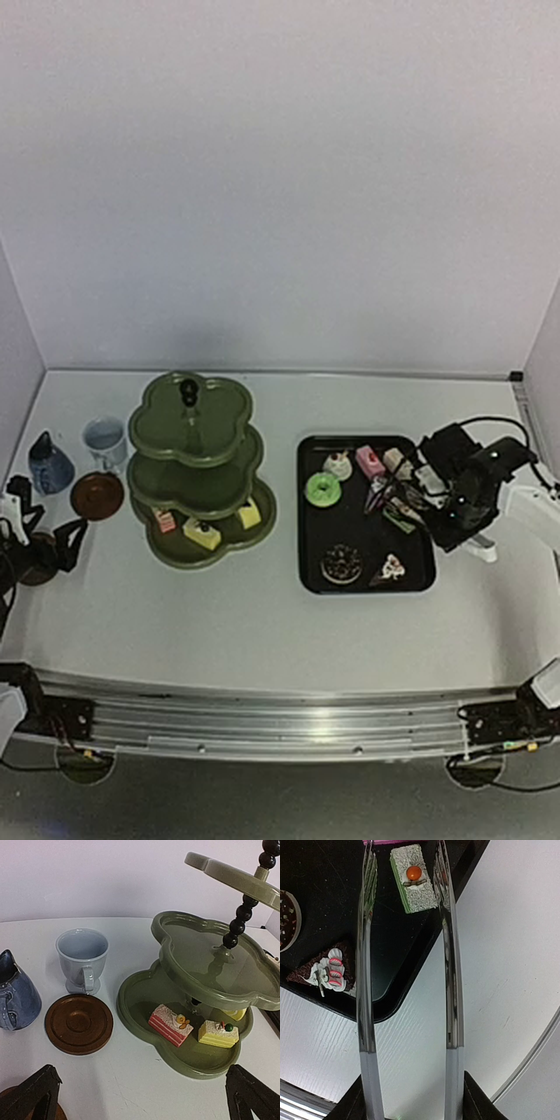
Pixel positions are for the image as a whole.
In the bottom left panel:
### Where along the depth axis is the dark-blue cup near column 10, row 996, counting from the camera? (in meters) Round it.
approximately 0.23 meters

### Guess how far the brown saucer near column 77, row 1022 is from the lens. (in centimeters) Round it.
approximately 30 centimeters

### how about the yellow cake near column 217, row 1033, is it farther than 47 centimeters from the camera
no

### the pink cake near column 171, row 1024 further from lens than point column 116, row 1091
yes

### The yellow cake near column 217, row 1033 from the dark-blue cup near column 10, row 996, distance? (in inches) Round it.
approximately 13 inches

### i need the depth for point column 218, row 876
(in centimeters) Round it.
approximately 16 centimeters

